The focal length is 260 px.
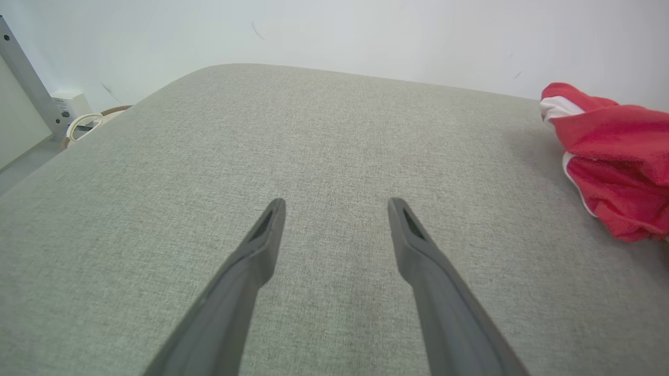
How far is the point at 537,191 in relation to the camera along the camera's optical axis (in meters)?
0.197

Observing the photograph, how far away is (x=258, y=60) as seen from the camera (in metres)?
0.562

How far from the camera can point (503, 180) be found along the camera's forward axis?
20.3cm

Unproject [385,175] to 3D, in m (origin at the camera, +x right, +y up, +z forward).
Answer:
(0.039, 0.009, 0.201)

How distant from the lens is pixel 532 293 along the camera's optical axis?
0.145 metres

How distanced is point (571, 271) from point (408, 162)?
125 mm

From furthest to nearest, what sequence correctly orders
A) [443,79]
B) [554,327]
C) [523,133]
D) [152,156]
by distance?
[443,79] > [523,133] > [152,156] > [554,327]

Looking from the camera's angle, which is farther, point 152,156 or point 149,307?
point 152,156

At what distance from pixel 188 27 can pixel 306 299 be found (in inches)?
25.20

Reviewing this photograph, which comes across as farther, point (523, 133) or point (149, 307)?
point (523, 133)

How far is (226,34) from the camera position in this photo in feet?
1.755

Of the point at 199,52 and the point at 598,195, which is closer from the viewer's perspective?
the point at 598,195

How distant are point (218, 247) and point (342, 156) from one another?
11.5 cm

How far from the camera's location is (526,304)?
141 millimetres

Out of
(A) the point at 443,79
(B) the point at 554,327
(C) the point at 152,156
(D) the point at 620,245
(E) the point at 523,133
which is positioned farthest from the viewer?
(A) the point at 443,79

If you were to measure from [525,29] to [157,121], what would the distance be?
61.9cm

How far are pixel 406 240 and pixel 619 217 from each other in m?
0.173

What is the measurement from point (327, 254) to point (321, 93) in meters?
0.213

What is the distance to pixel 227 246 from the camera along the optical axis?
15.7 centimetres

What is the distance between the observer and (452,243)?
0.165 m

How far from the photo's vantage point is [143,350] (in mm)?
123

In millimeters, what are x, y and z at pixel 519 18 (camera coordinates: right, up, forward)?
(341, 313, 452)

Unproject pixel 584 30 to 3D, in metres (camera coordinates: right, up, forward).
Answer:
(0.467, 0.295, 0.446)
